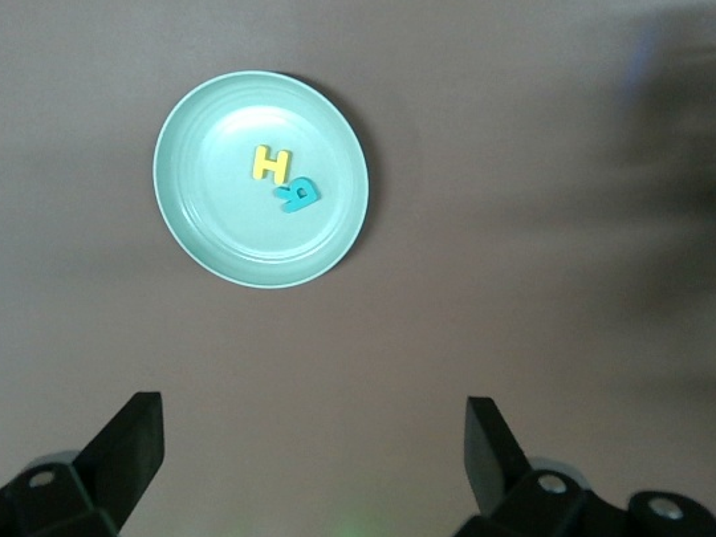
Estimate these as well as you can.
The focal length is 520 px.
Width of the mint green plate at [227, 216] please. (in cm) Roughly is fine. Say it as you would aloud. Twenty centimetres
